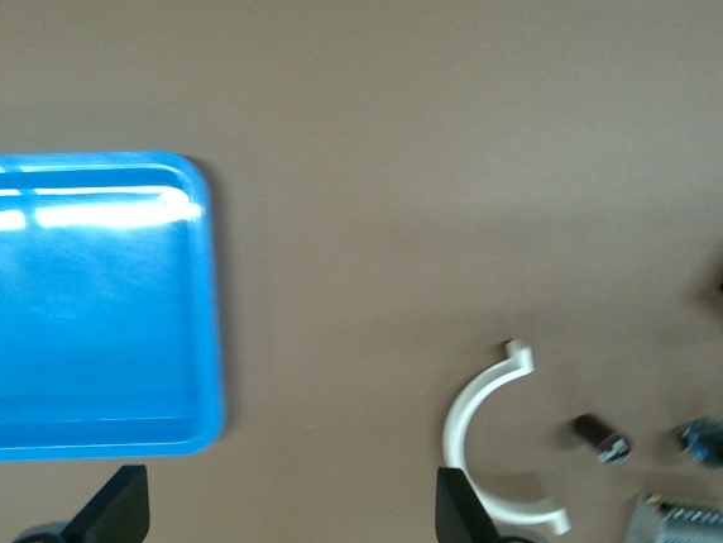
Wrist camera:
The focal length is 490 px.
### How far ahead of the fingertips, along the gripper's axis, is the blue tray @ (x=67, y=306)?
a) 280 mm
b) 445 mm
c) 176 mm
a) 280 mm

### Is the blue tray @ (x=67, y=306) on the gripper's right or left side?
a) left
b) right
a) left

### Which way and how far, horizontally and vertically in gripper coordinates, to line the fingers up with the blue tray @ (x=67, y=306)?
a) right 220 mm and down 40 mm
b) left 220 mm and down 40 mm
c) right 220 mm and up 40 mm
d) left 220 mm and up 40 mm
d) left 220 mm and up 40 mm

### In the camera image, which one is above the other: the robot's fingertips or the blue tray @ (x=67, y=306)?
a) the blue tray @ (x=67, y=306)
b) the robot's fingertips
a) the blue tray @ (x=67, y=306)

